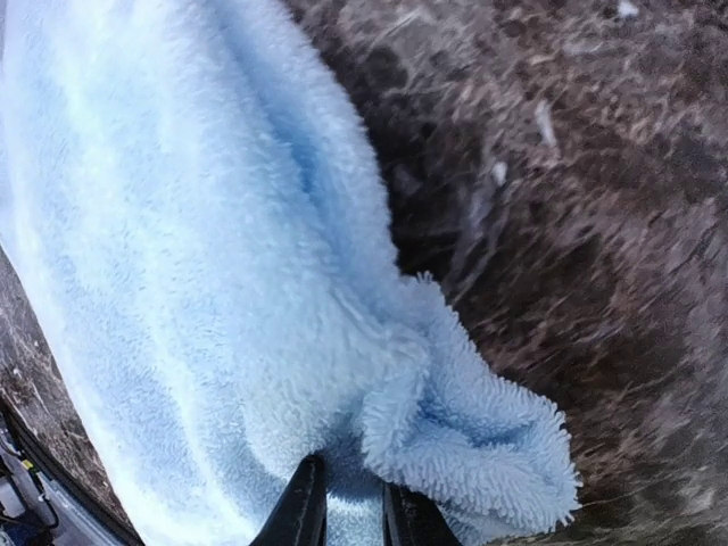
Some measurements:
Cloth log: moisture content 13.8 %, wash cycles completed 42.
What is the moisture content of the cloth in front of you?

13.8 %

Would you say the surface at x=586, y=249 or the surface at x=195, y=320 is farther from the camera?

The surface at x=195, y=320, by depth.

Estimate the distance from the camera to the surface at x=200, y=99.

7.9 centimeters, roughly.

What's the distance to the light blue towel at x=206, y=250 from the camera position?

I'd estimate 9.3 centimeters.

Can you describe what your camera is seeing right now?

A fluffy light blue towel is bunched up on a dark brown marbled surface, with the dark tips of my gripper at the bottom edge of the view.

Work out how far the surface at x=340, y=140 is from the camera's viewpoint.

7.6 centimeters from the camera.

